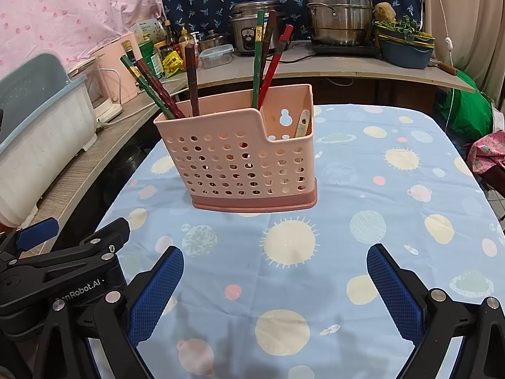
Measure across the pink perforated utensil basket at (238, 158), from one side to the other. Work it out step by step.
True size: about 15.9 cm
Edges: (231, 92), (242, 212)
Size in pixels = sqrt((242 - 231)^2 + (212 - 92)^2) = 121 px
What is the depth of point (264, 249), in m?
0.26
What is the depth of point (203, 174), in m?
0.28
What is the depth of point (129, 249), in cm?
28.3
